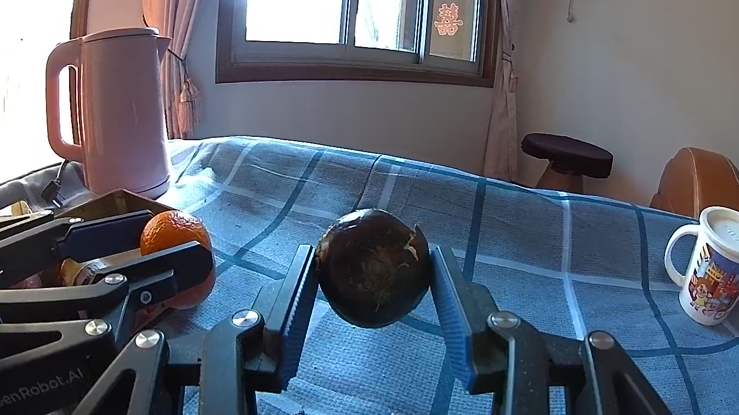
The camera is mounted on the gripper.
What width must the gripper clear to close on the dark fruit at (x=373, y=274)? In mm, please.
around 40 millimetres

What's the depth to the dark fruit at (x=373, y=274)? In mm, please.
around 107 millimetres

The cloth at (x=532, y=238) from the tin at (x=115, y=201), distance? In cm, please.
around 45.0 centimetres

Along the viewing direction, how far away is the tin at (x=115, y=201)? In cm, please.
around 28.8 centimetres

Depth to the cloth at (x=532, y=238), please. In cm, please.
around 31.9 centimetres

